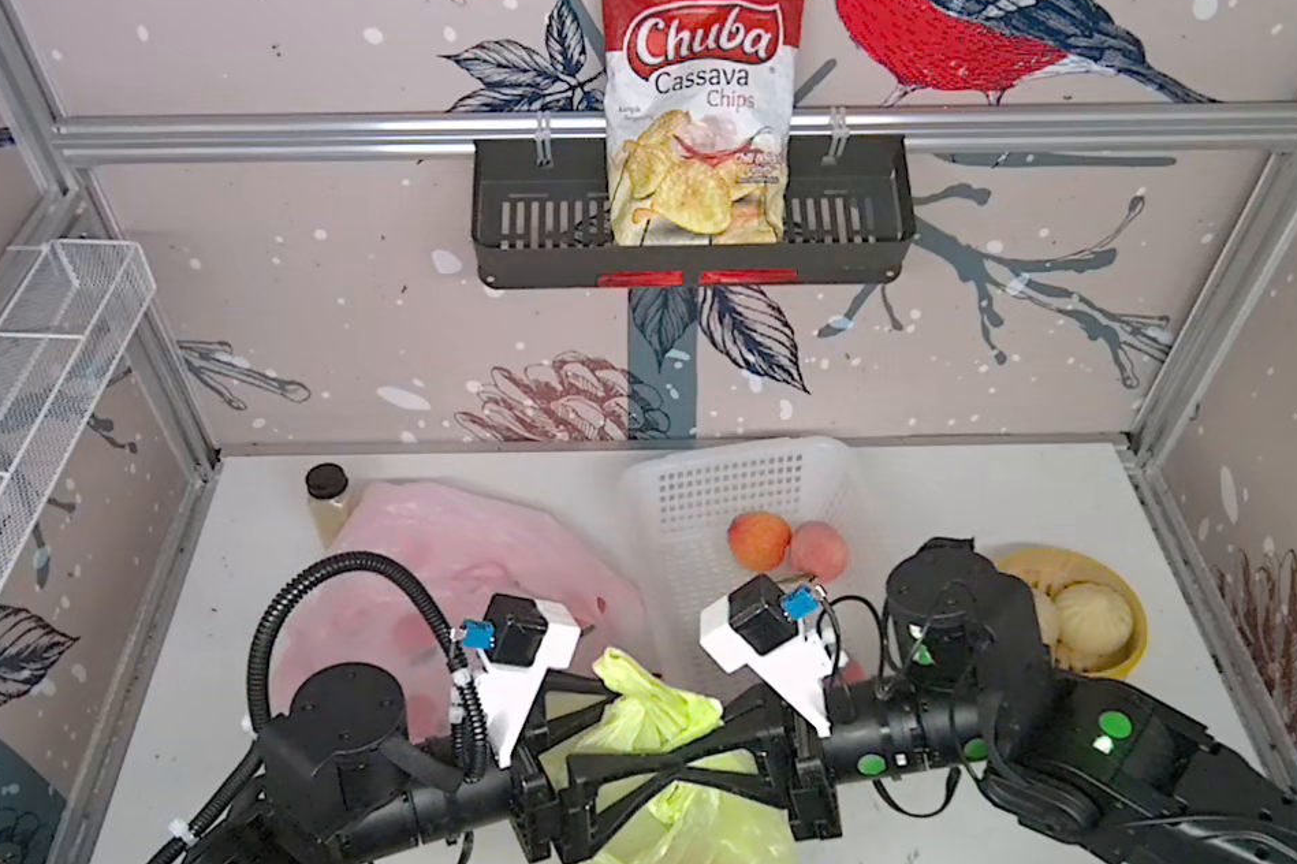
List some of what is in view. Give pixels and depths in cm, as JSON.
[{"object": "orange peach", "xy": [759, 542], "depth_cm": 106.4}, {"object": "white perforated plastic basket", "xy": [682, 499], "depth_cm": 110.4}, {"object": "pale spice jar black lid", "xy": [327, 481], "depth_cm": 106.8}]
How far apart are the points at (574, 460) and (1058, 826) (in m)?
0.862
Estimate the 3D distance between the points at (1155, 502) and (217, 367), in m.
1.155
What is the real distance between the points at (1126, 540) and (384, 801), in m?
0.968
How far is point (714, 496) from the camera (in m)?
1.106
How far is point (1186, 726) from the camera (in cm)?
50.2
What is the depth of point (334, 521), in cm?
107.5
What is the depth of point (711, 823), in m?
0.602
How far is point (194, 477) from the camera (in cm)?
127.6
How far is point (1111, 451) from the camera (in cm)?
122.8
